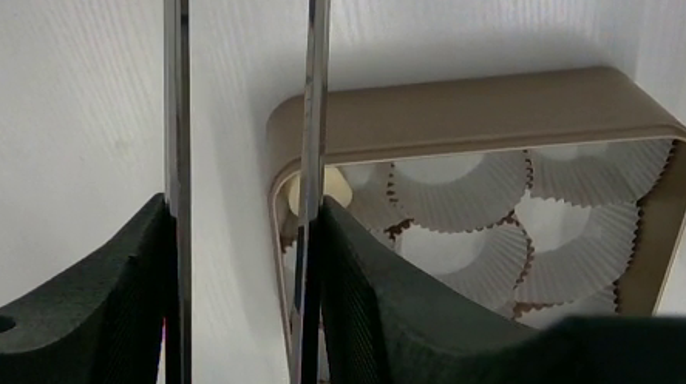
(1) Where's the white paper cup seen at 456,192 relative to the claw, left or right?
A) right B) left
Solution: A
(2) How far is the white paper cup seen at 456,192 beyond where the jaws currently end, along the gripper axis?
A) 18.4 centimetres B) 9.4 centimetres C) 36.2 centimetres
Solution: B
